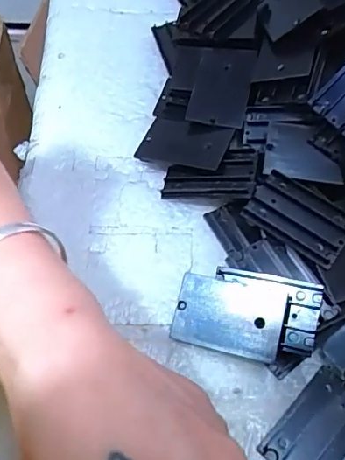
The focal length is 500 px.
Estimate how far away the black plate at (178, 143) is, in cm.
31.3
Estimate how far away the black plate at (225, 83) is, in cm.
32.2
